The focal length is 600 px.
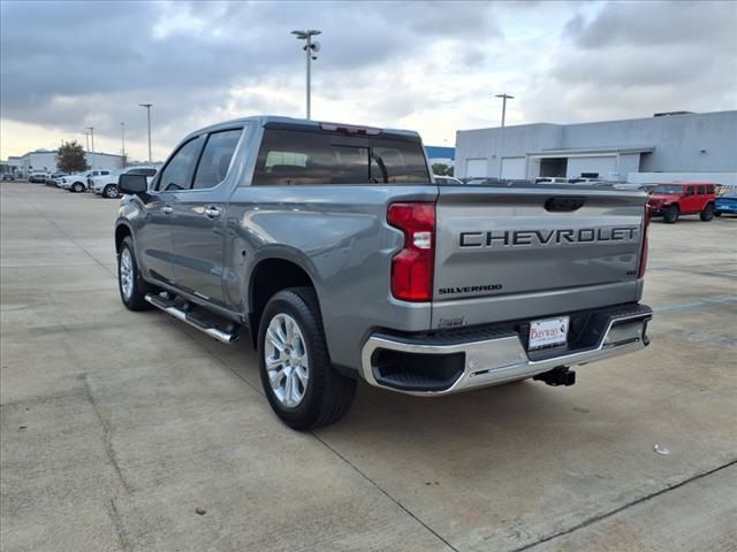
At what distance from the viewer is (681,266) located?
11.9m

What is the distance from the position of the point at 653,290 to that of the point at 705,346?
3.32m

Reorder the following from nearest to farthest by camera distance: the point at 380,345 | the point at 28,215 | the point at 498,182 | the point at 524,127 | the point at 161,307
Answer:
the point at 380,345
the point at 498,182
the point at 161,307
the point at 28,215
the point at 524,127

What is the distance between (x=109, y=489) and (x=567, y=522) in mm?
2218

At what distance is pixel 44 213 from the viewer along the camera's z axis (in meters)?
22.1

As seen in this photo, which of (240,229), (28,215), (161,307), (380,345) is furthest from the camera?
(28,215)

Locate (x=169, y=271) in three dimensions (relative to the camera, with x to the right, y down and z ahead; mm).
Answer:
(-1803, -37, 5484)

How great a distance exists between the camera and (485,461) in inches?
134

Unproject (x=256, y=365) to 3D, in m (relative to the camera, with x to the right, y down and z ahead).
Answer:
(-0.92, 0.73, 4.97)

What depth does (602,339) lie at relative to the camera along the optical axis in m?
3.46

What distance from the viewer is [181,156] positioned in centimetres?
561

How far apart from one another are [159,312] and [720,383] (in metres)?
5.55

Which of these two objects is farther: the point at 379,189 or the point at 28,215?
the point at 28,215

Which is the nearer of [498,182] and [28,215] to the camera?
[498,182]

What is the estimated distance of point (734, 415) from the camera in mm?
4160

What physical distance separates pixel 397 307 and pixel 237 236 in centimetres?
175

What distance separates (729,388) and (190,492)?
4066mm

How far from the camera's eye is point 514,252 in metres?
3.04

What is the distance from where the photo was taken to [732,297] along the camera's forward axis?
28.0 feet

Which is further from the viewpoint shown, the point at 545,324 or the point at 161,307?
the point at 161,307

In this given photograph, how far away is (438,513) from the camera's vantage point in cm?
286

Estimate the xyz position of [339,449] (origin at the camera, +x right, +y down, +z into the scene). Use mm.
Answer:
(-170, 1003, 3498)

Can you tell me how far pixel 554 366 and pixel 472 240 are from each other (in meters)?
0.89
